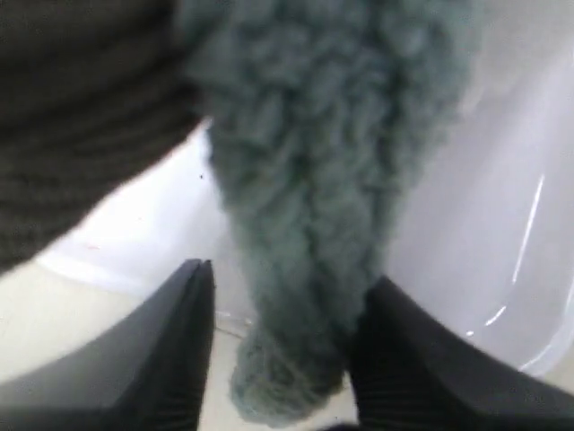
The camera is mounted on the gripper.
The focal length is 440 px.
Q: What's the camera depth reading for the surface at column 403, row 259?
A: 6.0 inches
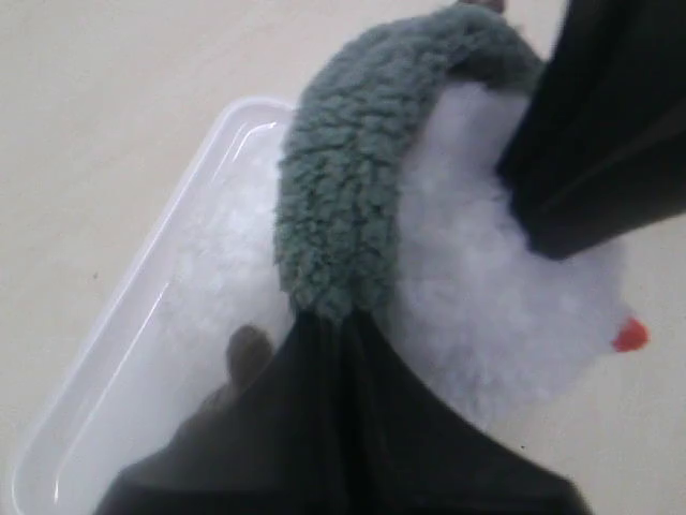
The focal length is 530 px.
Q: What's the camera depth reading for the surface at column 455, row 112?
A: 5.3 inches
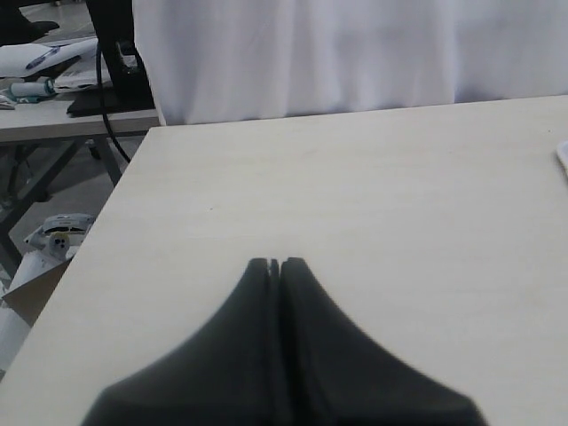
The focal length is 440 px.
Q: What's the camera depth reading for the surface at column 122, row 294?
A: 15.5 inches
